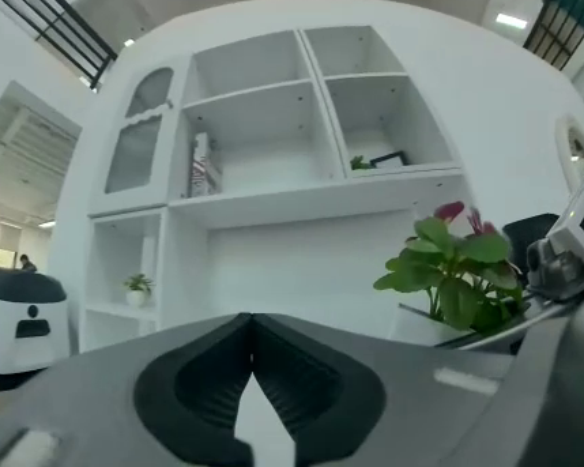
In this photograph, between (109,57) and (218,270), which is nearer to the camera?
(218,270)

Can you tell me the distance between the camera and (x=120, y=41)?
62.75 inches

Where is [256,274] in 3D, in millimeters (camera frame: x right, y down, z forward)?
(-112, 135, 661)

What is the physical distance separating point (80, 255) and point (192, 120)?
3.178 feet

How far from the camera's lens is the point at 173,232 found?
1.394 feet

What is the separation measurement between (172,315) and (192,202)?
26.3cm

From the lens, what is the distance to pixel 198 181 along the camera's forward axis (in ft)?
1.65

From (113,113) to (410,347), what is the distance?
1792 mm

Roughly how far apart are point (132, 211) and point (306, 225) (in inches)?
20.20

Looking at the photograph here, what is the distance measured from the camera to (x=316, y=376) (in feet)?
0.23

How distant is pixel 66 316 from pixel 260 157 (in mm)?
1131

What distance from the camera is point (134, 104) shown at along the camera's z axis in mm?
491

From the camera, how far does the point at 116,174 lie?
0.43m

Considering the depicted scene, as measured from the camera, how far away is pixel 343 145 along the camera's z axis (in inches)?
17.08

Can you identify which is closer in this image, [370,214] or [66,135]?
[370,214]

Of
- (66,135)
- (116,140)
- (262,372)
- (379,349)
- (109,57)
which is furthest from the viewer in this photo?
(109,57)

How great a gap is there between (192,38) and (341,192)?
1.69m

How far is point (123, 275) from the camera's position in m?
0.51

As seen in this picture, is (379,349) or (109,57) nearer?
(379,349)

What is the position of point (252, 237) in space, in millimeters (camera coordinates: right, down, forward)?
(-131, 15, 683)

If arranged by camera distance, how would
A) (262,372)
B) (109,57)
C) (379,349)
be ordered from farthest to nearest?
1. (109,57)
2. (262,372)
3. (379,349)

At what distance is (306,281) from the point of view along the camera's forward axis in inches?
25.37

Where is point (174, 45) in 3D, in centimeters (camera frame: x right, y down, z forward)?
(-83.2, -147.5, 104.6)
